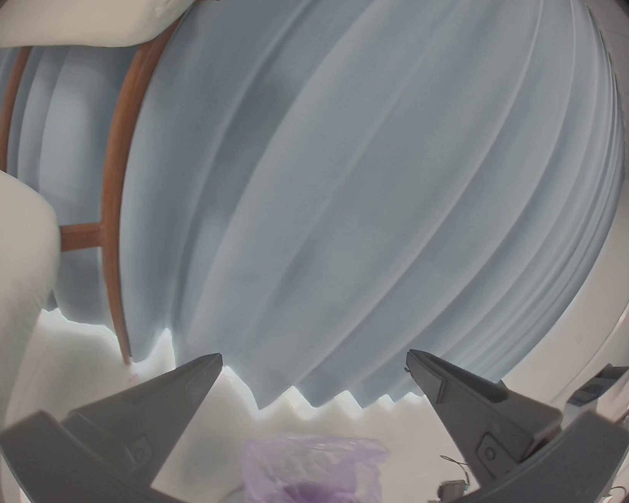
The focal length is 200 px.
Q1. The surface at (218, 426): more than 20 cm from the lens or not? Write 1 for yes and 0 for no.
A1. 1

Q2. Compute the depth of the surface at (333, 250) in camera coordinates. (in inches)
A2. 11.8 in or so.

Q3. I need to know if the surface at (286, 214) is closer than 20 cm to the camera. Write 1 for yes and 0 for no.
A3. 0

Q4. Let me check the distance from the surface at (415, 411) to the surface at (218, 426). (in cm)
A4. roughly 81.1 cm

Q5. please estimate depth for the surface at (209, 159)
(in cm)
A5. I'd estimate 27.8 cm.

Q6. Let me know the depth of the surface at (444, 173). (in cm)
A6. The camera is 21.1 cm from the surface at (444, 173).

